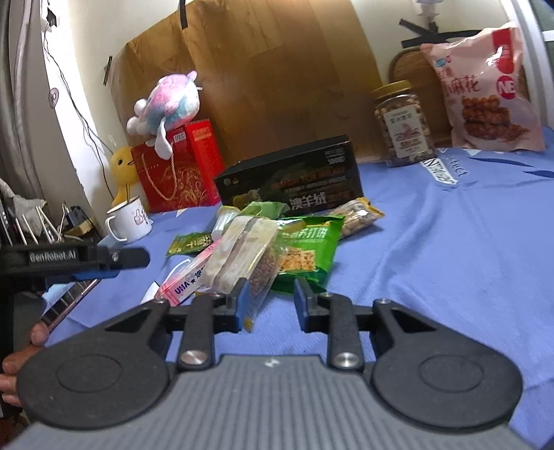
Input: Are the camera and the point at (x=198, y=17) separated by more than 30 centimeters? Write 1 for yes and 0 for no.
Output: 1
Input: Would the black box at (x=291, y=173) be more than 49 centimeters from the camera in this shot? Write 1 for yes and 0 for no.
Output: 0
Input: How far into the scene is the point at (x=287, y=120), counting from the camera (centimetres)?
Output: 55.6 centimeters
